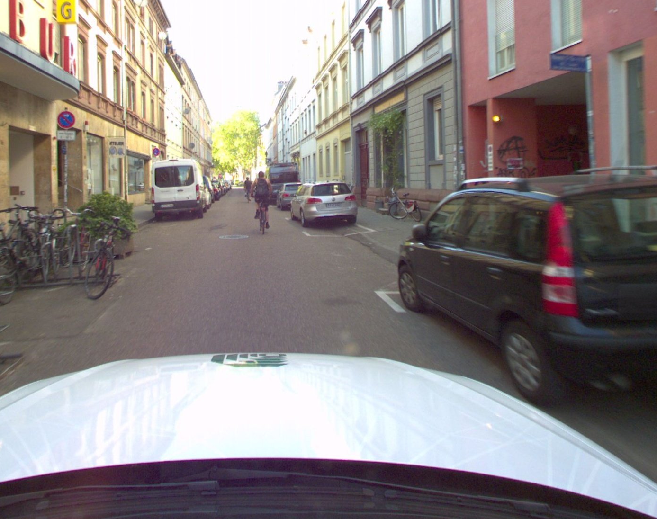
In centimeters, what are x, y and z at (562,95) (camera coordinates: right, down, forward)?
(524, -375, 1123)

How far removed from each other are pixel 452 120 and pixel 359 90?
938cm

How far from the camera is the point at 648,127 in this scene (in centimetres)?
723

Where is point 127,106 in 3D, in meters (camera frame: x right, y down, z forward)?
(-10.74, -7.89, 22.19)

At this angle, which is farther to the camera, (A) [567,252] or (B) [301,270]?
(B) [301,270]

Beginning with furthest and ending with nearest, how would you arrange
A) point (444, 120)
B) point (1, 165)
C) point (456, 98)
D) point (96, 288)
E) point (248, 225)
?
point (248, 225), point (444, 120), point (456, 98), point (1, 165), point (96, 288)

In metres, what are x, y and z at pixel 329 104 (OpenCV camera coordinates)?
(0.01, -9.76, 28.89)

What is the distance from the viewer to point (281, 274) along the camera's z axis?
748 centimetres

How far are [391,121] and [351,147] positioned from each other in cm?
715

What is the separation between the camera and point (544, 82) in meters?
9.48

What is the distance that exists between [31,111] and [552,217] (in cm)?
1320

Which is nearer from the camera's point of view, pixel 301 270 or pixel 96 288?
pixel 96 288

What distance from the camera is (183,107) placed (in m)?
46.3

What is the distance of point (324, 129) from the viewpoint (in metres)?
31.1

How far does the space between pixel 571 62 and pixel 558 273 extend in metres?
5.65

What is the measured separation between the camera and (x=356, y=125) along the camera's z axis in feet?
73.0

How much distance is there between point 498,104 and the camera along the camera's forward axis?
10955 mm

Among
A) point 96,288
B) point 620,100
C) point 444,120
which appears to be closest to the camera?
point 96,288

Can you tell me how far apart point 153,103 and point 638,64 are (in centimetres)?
2931

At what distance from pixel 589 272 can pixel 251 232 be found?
10250mm

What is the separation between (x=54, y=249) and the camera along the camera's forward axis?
7.00 meters

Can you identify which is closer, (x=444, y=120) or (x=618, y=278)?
(x=618, y=278)

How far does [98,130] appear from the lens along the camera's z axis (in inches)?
692
